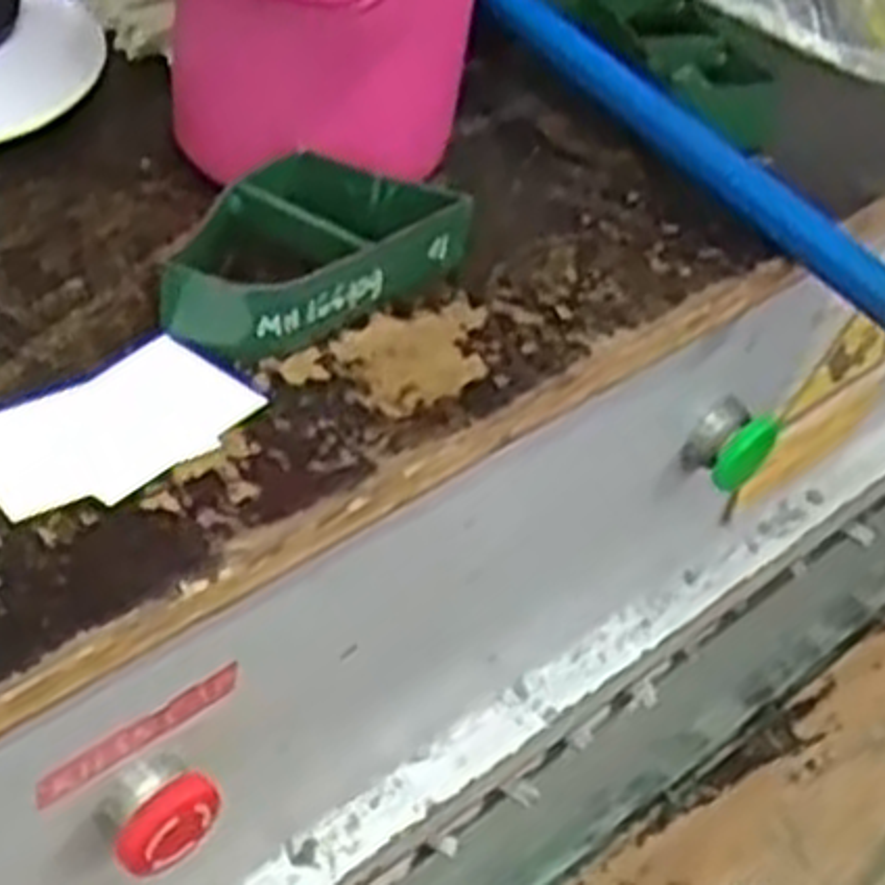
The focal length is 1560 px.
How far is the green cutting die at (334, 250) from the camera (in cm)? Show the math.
Endpoints: (171, 335), (465, 193)
True size ≈ 12.0 cm
Apparent size = sqrt((465 - 171)^2 + (335 - 193)^2) = 326 px
Depth = focal length * true size / apparent size = 1560 * 12.0 / 326 = 57.4 cm
